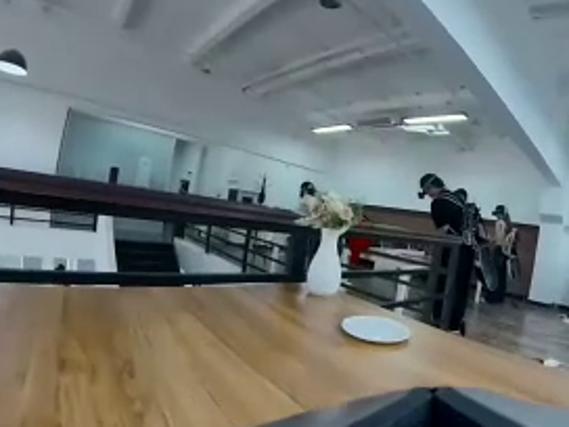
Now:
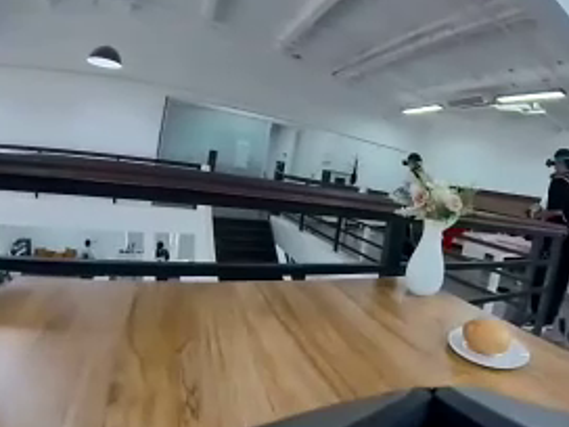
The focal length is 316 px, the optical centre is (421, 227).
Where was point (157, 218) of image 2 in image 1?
[56, 241]
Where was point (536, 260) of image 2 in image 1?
[437, 269]
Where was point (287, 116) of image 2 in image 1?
[193, 131]
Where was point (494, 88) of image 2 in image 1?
[401, 110]
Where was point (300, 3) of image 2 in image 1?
[213, 17]
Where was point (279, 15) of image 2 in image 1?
[191, 28]
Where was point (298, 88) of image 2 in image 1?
[205, 104]
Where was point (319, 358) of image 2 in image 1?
[229, 340]
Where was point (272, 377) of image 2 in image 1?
[191, 353]
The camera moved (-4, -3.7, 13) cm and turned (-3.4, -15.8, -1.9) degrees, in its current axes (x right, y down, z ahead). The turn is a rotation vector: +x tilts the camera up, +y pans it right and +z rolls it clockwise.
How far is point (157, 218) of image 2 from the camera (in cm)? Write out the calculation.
Match in image 1: (56, 241)
Lens distortion: too large to triangulate
Depth ≈ 419.3 cm
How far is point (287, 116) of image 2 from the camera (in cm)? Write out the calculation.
Match in image 1: (193, 131)
Lens distortion: too large to triangulate
Depth ≈ 567.2 cm
